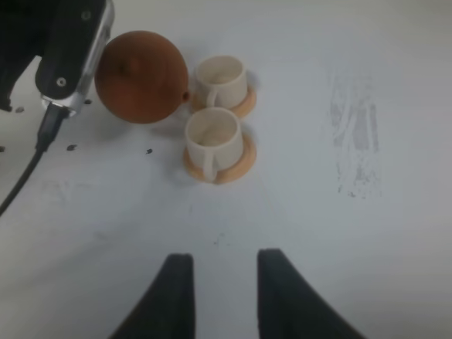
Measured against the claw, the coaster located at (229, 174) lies right.
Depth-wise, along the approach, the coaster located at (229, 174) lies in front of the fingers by 303 millimeters.
